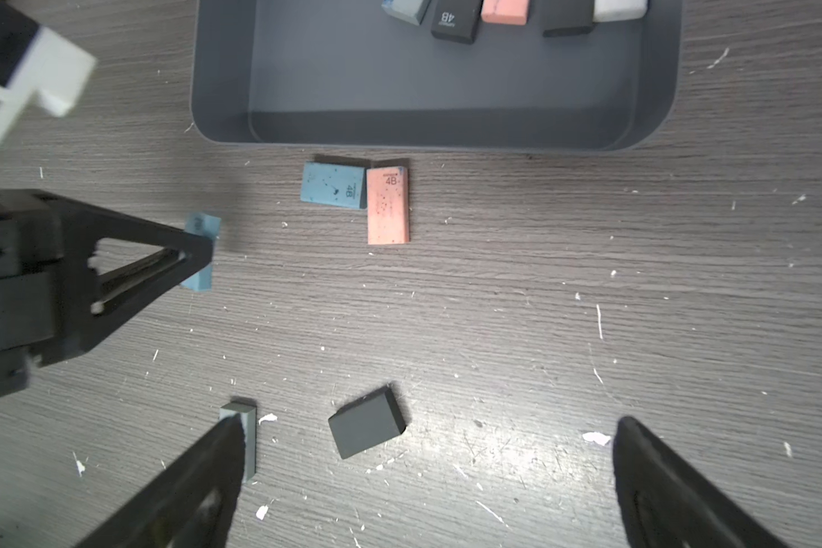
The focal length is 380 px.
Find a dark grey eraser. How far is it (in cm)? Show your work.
Pixel: (365, 423)
Endpoints: (333, 436), (399, 407)
Apparent size = sqrt((399 - 333)^2 + (436 - 407)^2) = 72 px
Real size ≈ 4.6 cm
Distance = focal length * real size / apparent size = 380 * 4.6 / 72 = 24.3 cm
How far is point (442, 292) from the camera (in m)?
0.227
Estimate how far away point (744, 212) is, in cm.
18.3
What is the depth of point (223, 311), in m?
0.276
